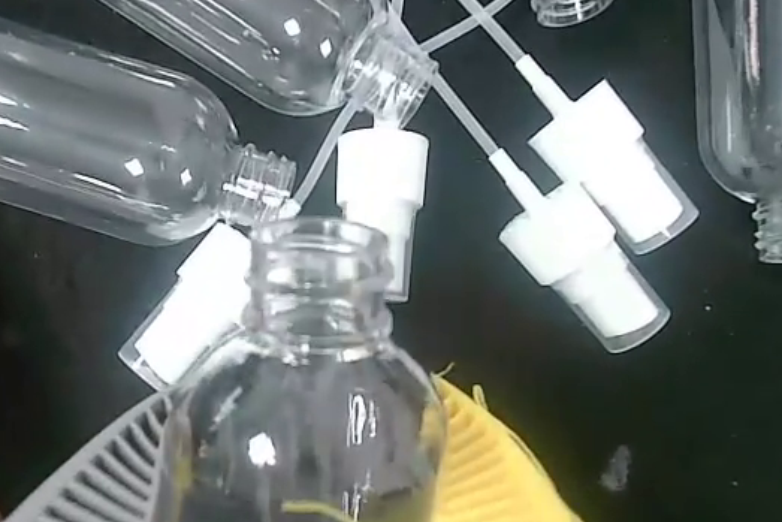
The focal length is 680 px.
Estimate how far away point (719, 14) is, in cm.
17.3
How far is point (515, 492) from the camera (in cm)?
9.9
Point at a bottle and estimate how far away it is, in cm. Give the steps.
Location: (112, 145)
Edge pixels: (28, 208), (77, 45)
Apparent size = √((77 - 28)² + (208 - 45)²) = 170 px
Actual size ≈ 4.4 cm
Depth = focal length · actual size / apparent size = 680 · 4.4 / 170 = 17.6 cm
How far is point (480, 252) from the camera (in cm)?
19.0
